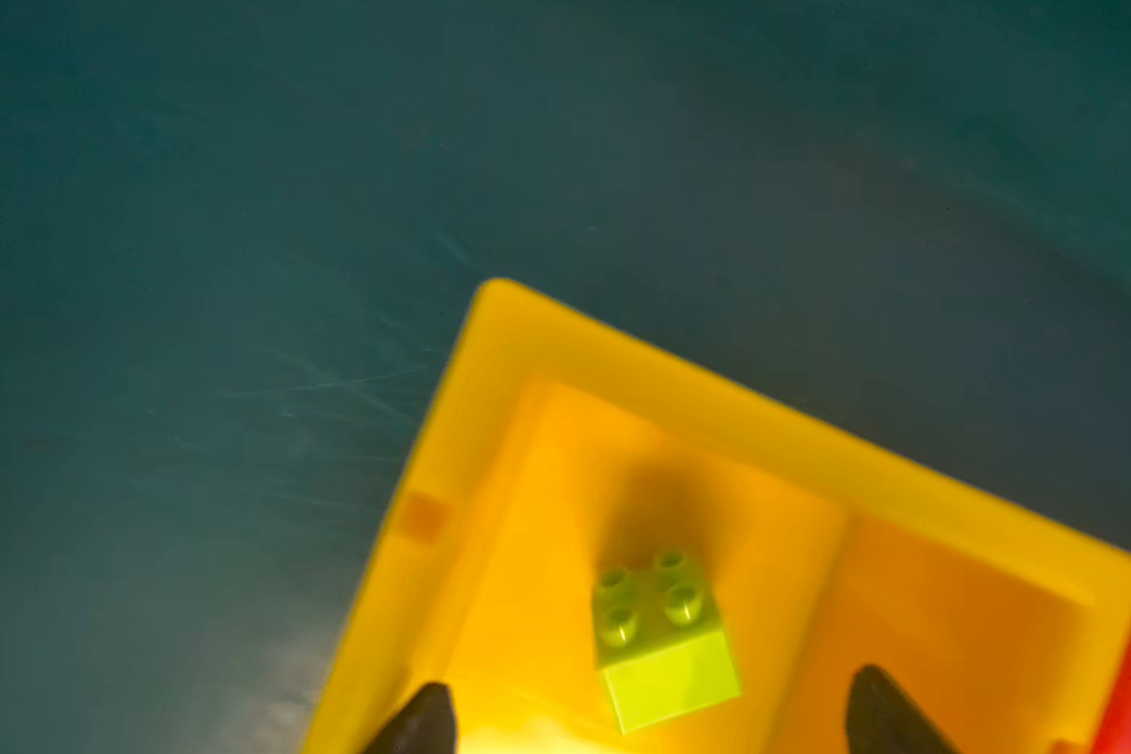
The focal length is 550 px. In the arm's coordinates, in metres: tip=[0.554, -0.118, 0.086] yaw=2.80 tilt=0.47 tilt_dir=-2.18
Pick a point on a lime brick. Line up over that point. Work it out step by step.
Lime brick: pixel (665, 650)
Spot straight below the gripper: (615, 531)
Offset right in the image ~ 0.009 m
Offset up in the image ~ -0.015 m
Image right, in the arm's axes = (cos(yaw), sin(yaw)) = (cos(2.80), sin(2.80)) = (-0.942, 0.335)
Image up, in the arm's axes = (-sin(yaw), cos(yaw)) = (-0.335, -0.942)
Move = offset right * image right + offset up * image up = 0.009 * (-0.942, 0.335) + (-0.015) * (-0.335, -0.942) = (-0.003, 0.017) m
Goal = tip + move = (0.554, -0.118) + (-0.003, 0.017) = (0.551, -0.101) m
Length of the move = sqrt((-0.003)**2 + 0.017**2) = 0.017 m
Lined up already (within 0.02 m)? 0.017 < 0.02, so yes
